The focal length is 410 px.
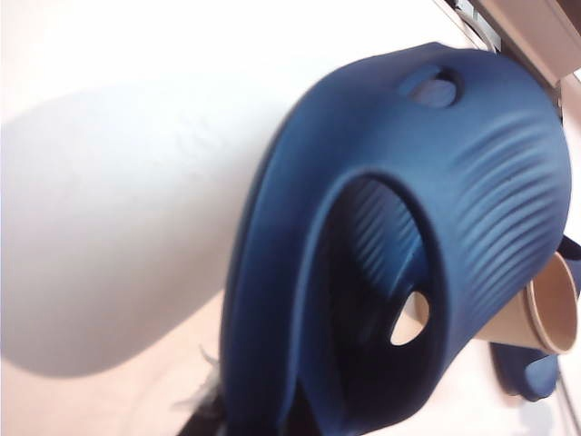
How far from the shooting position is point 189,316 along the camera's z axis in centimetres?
22.8

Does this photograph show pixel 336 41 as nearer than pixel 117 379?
No

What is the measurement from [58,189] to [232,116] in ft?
0.37

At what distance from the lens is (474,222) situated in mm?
101

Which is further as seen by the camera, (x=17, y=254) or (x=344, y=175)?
(x=17, y=254)

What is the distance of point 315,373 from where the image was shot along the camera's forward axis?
0.360ft

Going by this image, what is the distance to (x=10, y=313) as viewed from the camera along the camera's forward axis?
179mm

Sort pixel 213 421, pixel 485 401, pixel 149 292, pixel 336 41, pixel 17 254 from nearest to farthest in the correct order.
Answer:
pixel 213 421
pixel 17 254
pixel 149 292
pixel 336 41
pixel 485 401

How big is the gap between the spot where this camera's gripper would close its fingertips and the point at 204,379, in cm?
14.8

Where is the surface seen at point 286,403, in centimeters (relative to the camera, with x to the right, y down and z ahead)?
(-0.2, 3.7, 8.3)

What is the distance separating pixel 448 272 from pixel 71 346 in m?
0.17

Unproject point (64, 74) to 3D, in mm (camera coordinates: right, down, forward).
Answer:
(-116, -72, 206)

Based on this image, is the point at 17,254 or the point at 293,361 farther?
the point at 17,254

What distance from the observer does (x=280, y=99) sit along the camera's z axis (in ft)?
0.96

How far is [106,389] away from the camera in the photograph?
198 millimetres

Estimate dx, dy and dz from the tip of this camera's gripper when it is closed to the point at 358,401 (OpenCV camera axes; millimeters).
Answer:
(28, 19, 34)

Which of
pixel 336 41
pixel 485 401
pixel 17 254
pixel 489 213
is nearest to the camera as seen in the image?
pixel 489 213

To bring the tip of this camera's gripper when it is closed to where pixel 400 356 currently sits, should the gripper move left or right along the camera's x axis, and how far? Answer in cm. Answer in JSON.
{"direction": "right", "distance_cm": 4.2}

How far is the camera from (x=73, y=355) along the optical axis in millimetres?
191

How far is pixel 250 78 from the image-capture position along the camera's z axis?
278 mm

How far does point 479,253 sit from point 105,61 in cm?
20.9

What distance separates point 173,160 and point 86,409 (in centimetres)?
13.2

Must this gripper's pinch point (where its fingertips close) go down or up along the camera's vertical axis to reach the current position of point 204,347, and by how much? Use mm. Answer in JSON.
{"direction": "down", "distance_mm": 34}

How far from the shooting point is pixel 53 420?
18.2cm

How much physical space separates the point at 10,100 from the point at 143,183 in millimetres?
69

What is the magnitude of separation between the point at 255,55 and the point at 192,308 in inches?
6.83

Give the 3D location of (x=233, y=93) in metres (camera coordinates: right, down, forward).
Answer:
(-0.042, -0.082, 0.268)
